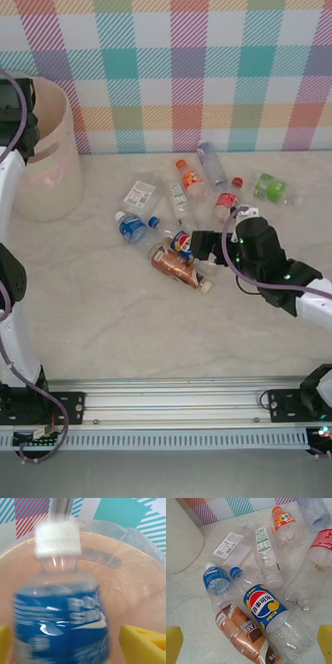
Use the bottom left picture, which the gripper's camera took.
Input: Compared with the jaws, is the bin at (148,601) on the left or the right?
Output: right
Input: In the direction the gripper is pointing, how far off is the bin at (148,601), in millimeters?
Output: 120
